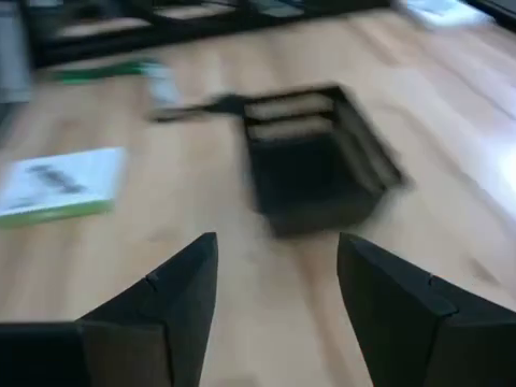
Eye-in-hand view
What distance separates the white Acer box at (55, 187) from the camera, in inches? Reply in plain English. Looks like 13.3 inches.
how far left-right is the white Acer box at (55, 187) relative to the hand
[inches] Reply in plain English. It's 7.9 inches left.
